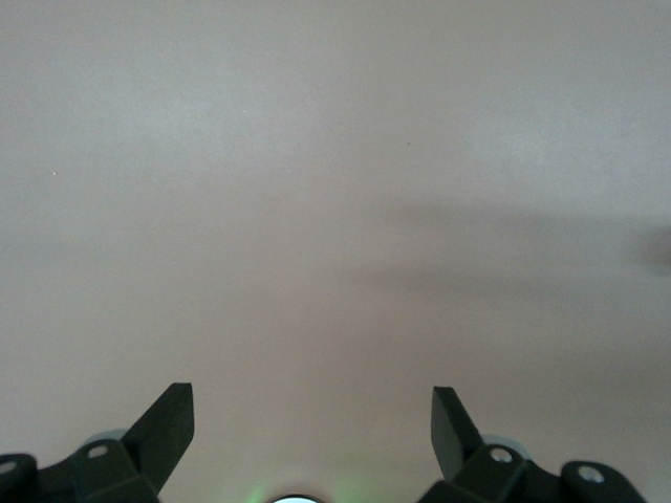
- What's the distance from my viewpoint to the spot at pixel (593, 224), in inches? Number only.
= 24.0
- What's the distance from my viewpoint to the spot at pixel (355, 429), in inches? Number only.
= 26.7
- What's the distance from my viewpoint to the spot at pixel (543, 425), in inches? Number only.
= 27.2
